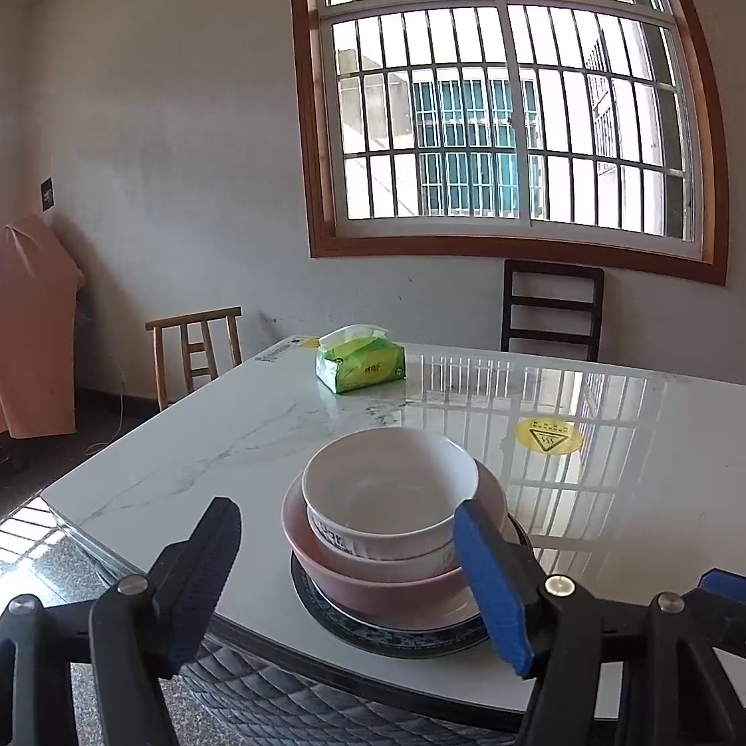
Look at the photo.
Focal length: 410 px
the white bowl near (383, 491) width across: 112 mm
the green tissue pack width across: 148 mm
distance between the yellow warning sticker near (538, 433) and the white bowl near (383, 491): 323 mm
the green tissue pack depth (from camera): 676 mm
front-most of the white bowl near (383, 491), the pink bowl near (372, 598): the pink bowl
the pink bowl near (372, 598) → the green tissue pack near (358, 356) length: 495 mm
